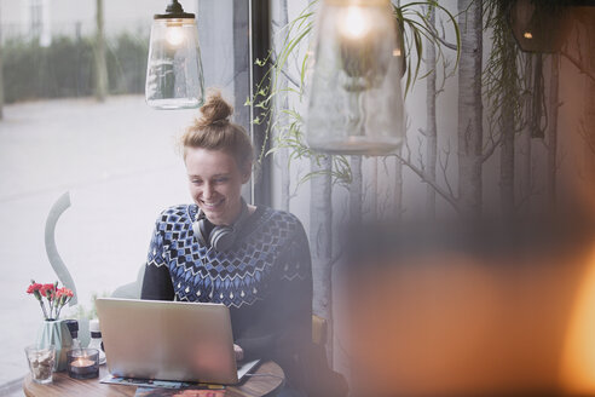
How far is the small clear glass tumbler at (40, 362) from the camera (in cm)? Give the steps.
Edges: (40, 346), (40, 383)
Actual span ≈ 10.3 cm
Span in the image = 383 - 346 = 37 px
Focal length ≈ 750 px
Distance = focal length × actual span / span in the image = 750 × 10.3 / 37 = 208.8 cm
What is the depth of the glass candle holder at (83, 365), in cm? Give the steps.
Edges: (67, 363), (99, 363)
Actual span ≈ 9.1 cm
Span in the image = 99 - 67 = 32 px
Distance = focal length × actual span / span in the image = 750 × 9.1 / 32 = 213.3 cm
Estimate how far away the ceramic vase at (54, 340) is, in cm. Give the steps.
Edges: (56, 319), (56, 372)
Actual span ≈ 15.2 cm
Span in the image = 372 - 319 = 53 px
Distance = focal length × actual span / span in the image = 750 × 15.2 / 53 = 215.1 cm
